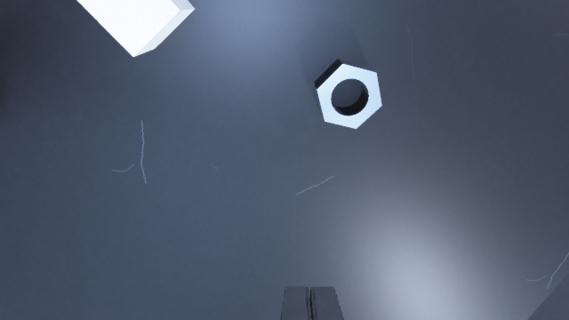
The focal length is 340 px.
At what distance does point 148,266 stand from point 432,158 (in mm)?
257

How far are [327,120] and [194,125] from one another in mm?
97

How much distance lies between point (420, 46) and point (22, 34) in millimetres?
259

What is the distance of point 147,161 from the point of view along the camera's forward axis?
0.258m

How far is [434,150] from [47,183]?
11.81 inches

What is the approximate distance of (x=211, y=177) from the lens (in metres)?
0.265

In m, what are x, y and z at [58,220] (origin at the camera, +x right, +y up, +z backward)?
(-0.186, -0.049, -0.279)

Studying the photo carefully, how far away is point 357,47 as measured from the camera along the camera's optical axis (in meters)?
0.225

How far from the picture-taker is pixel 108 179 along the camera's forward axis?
10.37 inches

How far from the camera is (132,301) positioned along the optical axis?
31.9cm

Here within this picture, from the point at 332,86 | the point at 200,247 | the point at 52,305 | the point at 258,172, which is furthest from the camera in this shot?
the point at 52,305

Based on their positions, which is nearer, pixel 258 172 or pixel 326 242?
pixel 258 172

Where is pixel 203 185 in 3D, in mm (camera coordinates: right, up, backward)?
(-64, -20, -267)

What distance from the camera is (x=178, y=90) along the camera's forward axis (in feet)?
0.771

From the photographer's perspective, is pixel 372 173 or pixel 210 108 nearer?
pixel 210 108

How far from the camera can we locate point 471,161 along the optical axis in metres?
0.263

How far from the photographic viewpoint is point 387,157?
260mm
